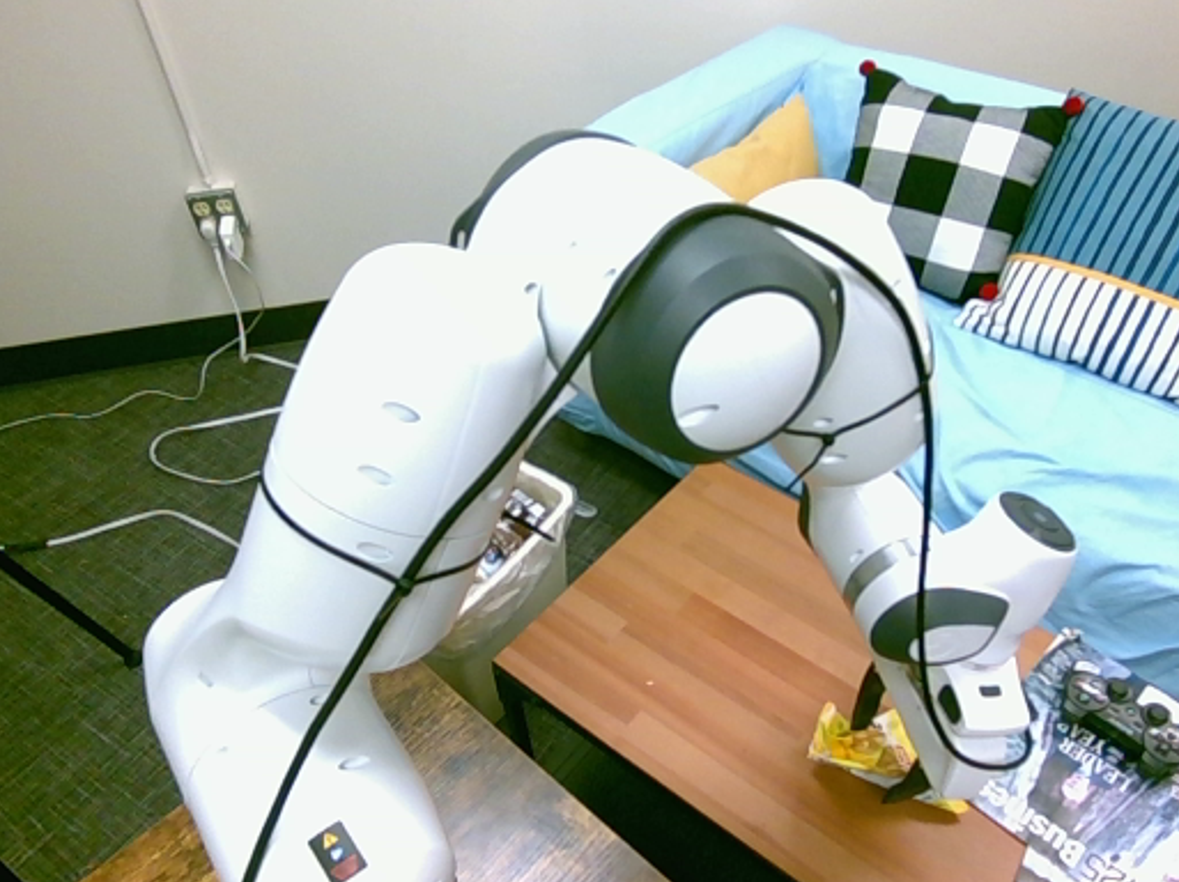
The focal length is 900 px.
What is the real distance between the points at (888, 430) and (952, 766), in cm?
38.5
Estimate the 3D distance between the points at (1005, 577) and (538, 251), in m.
0.453
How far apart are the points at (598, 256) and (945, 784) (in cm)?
59.1
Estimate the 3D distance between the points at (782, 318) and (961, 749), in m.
0.522
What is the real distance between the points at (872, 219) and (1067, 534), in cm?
35.9
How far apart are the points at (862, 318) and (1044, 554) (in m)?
0.323
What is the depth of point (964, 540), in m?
0.676
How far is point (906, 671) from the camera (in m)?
0.836
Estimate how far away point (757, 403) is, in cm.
35.6
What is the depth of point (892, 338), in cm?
45.5
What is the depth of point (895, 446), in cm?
50.6
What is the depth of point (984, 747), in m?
0.742
